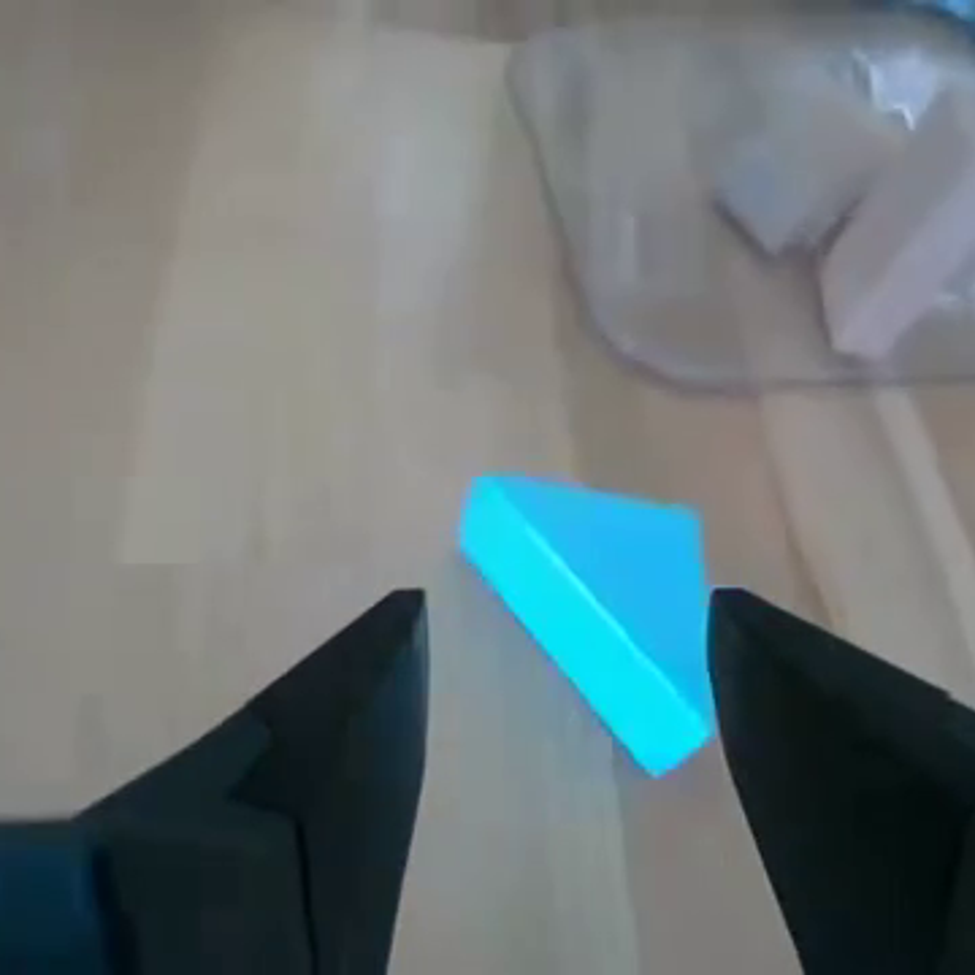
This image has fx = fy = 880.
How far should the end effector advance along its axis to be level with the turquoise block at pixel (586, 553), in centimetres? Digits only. 4.4
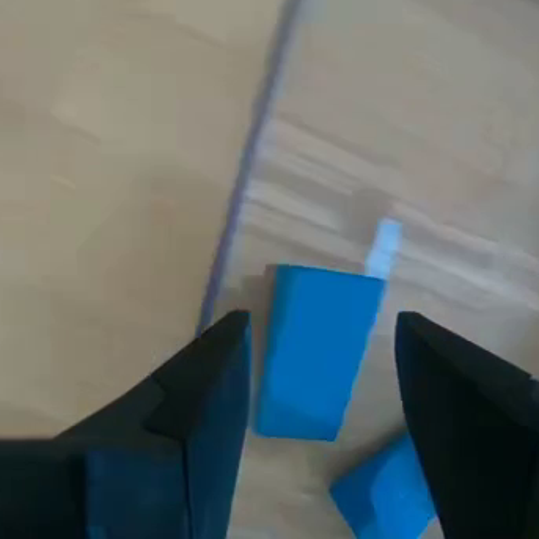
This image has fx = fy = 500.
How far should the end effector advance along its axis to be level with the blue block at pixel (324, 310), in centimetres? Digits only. 4.0
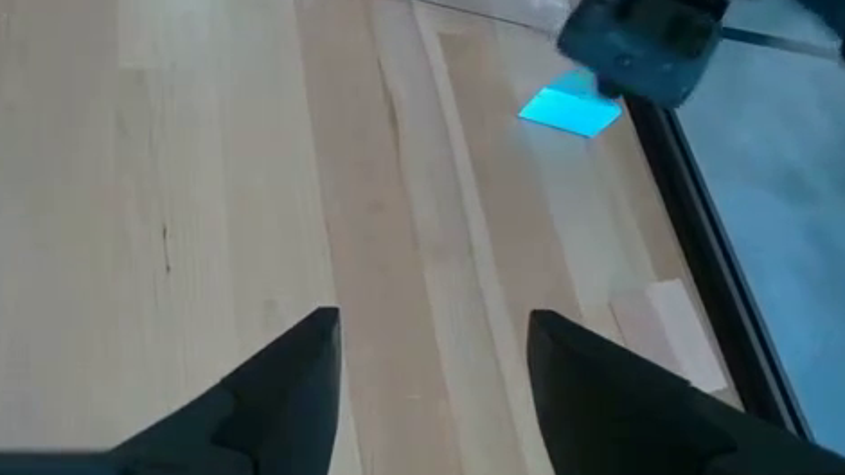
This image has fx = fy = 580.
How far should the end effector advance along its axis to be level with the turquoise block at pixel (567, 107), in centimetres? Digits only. 27.3
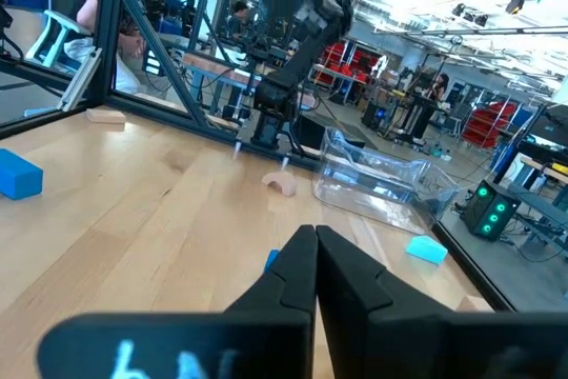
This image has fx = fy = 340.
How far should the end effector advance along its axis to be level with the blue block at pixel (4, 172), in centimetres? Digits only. 23.5
